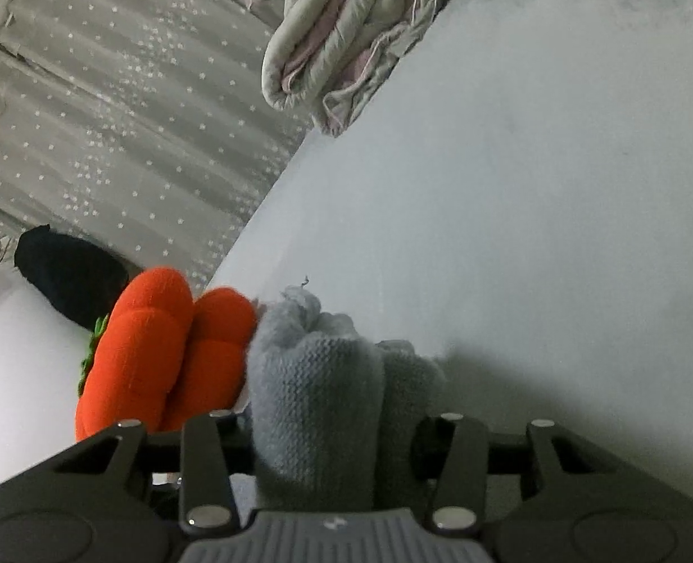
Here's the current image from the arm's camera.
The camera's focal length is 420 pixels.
Does point (625, 33) lie beyond 5 in of the camera? Reply YES or NO.
YES
Camera distance of point (63, 340)? Roughly is fine.
~81 in
Compare point (156, 294) with point (684, 268): which one is closer to the camera?
point (684, 268)
For this image, determine the depth of point (318, 426). Roughly is fine.
~3 in
Tell me the distance between the camera and point (504, 68). Roughly is fine.
~15 in
